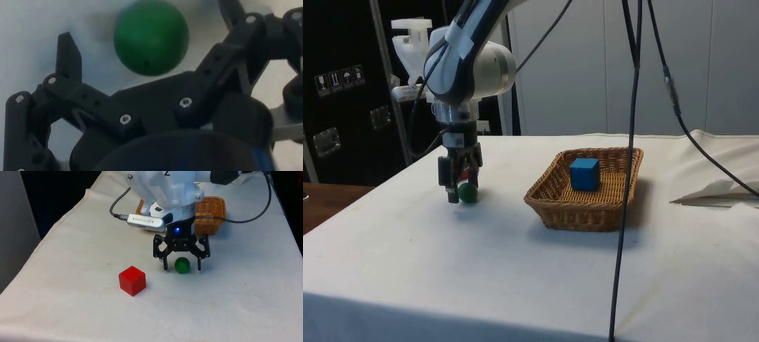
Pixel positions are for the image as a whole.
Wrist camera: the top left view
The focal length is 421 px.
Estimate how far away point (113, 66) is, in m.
0.289
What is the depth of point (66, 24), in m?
0.269
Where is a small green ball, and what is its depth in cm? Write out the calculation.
Position in the image: (151, 36)
Edge pixels: (120, 58), (183, 15)
Size in the image = √((183 - 120)² + (58 - 15)²) = 76 px
True size ≈ 4.2 cm
Depth = focal length · true size / size in the image = 421 · 4.2 / 76 = 23.3 cm
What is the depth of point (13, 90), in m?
0.312
